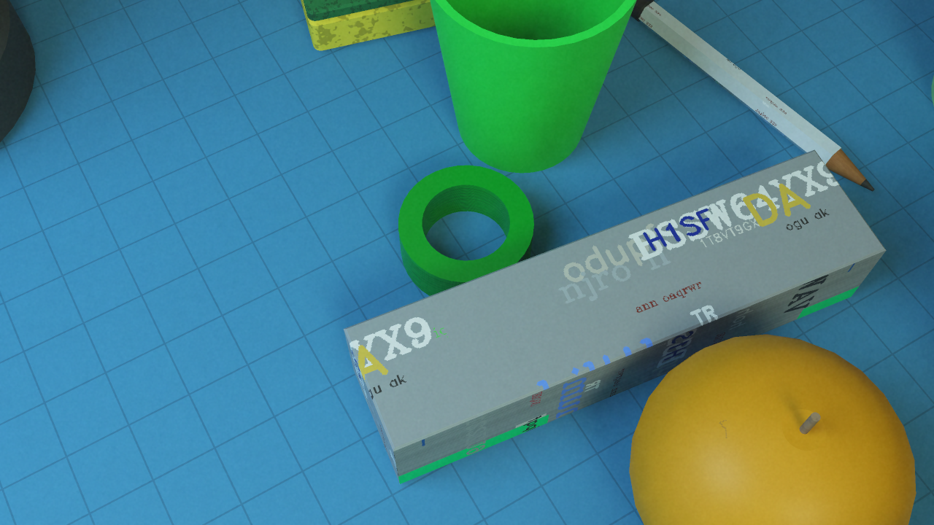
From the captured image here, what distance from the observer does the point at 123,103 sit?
0.418 metres

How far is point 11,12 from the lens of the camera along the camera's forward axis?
403mm

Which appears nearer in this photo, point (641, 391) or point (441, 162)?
point (641, 391)

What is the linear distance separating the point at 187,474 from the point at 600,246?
0.524ft

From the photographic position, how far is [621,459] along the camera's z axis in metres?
0.348

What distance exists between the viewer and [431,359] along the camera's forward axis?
0.325 metres

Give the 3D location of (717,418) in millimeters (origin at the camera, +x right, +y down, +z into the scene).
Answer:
(69, 43, 281)

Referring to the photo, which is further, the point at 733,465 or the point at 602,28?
the point at 602,28

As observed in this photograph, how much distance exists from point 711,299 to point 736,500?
0.269 ft

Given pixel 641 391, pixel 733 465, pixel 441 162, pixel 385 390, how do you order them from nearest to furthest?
1. pixel 733 465
2. pixel 385 390
3. pixel 641 391
4. pixel 441 162

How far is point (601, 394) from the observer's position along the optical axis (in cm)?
35.1

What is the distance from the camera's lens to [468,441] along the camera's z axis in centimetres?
33.4

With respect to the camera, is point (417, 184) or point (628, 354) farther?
point (417, 184)

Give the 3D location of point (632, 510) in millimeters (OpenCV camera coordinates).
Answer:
(55, 83, 339)

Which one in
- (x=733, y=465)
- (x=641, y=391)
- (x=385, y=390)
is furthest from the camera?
(x=641, y=391)

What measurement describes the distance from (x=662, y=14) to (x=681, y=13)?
0.058ft

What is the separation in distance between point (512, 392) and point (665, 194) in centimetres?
12.1

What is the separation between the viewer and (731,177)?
402 millimetres

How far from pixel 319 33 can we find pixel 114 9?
0.096m

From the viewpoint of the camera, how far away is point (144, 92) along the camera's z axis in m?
0.421

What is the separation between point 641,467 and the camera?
0.977ft

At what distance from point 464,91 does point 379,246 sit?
68 millimetres

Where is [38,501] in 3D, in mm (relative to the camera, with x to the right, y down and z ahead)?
(-143, 80, 340)
